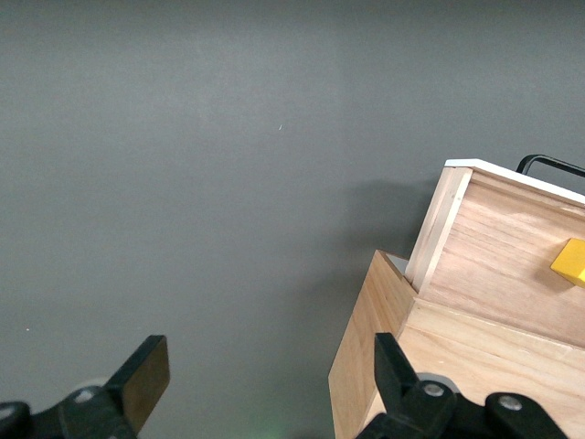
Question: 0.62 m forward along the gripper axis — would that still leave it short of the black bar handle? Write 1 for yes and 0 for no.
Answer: 0

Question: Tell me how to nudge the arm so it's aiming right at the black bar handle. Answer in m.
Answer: 0.322 to the right, 0.113 up

